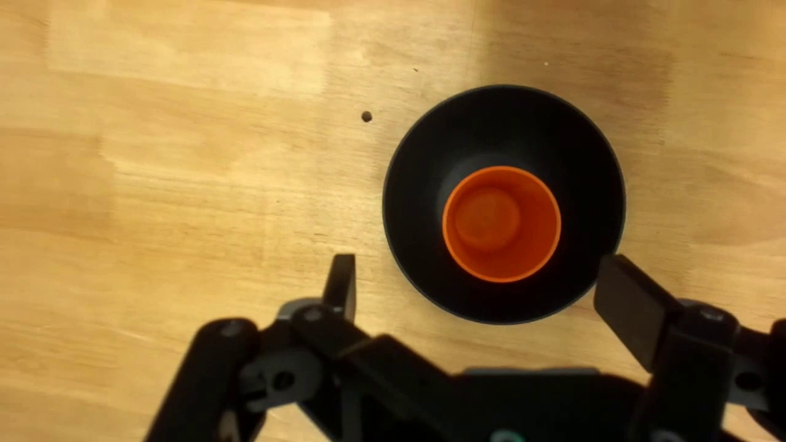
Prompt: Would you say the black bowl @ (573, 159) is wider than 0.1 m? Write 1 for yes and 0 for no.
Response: 1

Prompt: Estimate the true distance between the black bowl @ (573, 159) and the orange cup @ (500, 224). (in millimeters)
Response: 79 mm.

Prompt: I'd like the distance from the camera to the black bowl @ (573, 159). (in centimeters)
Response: 35.7 cm.

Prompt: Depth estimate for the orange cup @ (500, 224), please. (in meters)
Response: 0.387 m.

